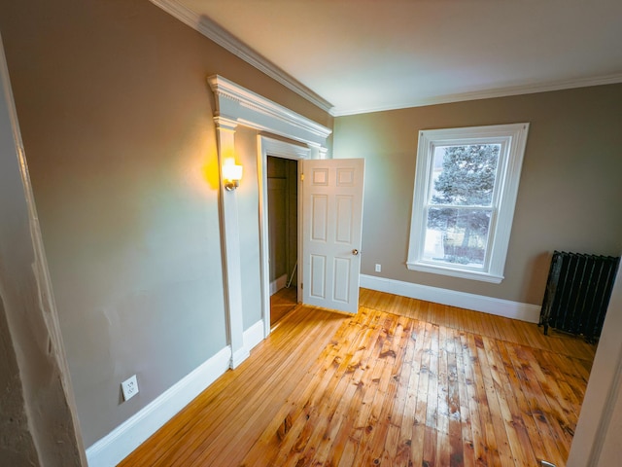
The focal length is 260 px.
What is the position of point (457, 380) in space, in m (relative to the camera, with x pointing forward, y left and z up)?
(2.15, -1.23, -1.24)

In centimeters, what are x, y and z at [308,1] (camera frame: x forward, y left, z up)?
(151, 1, 137)

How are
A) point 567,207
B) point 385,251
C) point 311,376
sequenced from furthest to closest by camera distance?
point 385,251 → point 567,207 → point 311,376

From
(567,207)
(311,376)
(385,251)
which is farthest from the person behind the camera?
(385,251)

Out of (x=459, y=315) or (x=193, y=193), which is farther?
(x=459, y=315)

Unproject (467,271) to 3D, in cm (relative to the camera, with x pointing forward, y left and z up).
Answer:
(323, -198, -48)

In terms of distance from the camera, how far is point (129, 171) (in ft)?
4.66

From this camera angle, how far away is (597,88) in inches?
96.7

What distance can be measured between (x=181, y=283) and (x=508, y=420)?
8.12ft

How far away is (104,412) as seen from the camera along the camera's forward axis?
4.69 feet

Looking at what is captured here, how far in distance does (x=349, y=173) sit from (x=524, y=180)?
1935mm

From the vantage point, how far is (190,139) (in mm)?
1709

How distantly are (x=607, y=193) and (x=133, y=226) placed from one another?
13.5ft

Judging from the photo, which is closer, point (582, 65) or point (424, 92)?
point (582, 65)

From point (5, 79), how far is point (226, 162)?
164 cm

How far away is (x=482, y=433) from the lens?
5.58ft

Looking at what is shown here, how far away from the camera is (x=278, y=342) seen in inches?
103

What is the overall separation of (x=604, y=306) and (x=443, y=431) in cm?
223

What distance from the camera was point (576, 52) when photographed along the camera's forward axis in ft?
6.57

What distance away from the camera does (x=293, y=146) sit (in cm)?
273

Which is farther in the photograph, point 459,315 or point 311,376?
point 459,315

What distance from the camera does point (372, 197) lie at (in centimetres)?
365

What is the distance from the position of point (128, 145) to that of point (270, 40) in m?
1.28
